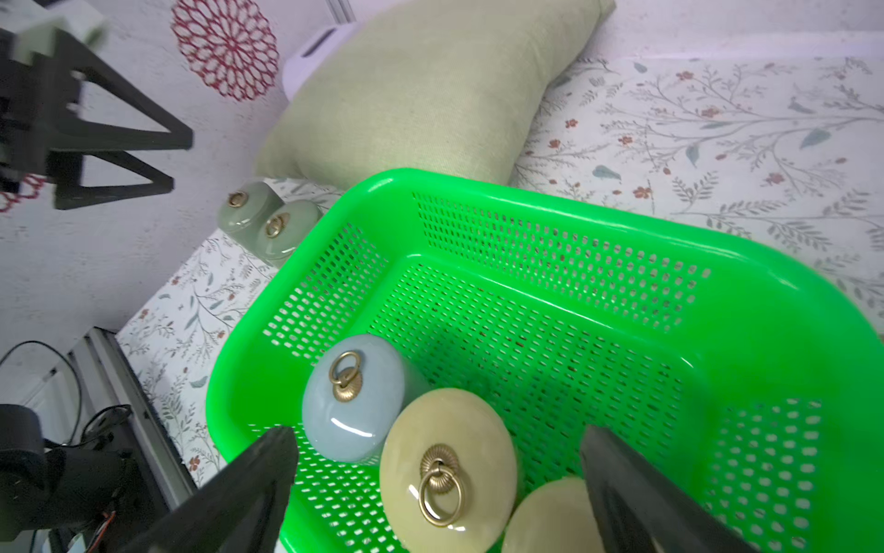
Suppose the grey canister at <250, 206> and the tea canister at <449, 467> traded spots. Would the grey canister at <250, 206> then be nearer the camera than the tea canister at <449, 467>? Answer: Yes
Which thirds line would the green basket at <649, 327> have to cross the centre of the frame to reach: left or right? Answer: Left
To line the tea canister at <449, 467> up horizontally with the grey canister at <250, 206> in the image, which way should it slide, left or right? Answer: Left
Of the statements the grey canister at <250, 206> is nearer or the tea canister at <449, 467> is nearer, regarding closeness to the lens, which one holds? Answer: The tea canister is nearer
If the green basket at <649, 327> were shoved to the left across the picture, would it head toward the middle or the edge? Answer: The middle
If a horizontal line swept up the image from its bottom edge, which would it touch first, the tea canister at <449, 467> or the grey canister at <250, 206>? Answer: The tea canister
